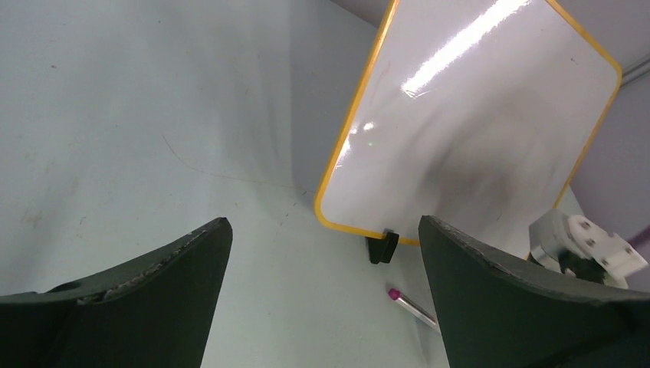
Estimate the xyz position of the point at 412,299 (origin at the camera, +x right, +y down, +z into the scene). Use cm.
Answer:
(8.9, 12.0, 34.4)

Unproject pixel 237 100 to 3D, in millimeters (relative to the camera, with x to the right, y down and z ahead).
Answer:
(-94, -87, 341)

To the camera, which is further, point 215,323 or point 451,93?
point 451,93

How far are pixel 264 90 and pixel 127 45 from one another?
0.443 ft

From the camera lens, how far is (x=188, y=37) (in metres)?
0.344

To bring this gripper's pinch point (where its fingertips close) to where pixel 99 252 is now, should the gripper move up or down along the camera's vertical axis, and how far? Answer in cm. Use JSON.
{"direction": "down", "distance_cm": 2.5}

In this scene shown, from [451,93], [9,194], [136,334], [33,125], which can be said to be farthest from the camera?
[451,93]

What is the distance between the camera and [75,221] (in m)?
0.214

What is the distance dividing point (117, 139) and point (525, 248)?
481mm

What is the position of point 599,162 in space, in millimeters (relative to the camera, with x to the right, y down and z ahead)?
(657, -52, 789)

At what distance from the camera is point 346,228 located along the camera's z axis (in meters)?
0.305

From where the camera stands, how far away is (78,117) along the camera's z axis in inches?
9.67

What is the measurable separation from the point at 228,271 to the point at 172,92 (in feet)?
0.564

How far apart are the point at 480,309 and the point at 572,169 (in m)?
0.438

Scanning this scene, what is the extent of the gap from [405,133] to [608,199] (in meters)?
0.746

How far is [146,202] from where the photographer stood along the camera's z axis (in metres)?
0.244

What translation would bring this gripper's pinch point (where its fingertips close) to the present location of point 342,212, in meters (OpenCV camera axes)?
(0.015, 0.006, 0.148)

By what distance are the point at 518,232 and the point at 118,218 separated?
0.439 metres

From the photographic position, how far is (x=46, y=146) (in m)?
0.225

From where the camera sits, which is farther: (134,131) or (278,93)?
(278,93)

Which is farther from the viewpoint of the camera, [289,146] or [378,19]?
[378,19]

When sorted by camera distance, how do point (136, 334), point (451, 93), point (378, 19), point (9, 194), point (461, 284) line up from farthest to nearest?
point (378, 19) → point (451, 93) → point (9, 194) → point (461, 284) → point (136, 334)

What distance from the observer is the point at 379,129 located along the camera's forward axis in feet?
0.936

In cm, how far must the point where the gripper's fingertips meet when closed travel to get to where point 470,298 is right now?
7.0

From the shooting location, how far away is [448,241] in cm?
11.5

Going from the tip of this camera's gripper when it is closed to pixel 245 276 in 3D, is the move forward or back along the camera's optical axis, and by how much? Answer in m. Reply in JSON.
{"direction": "forward", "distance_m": 0.110}

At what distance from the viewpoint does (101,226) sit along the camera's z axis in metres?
0.221
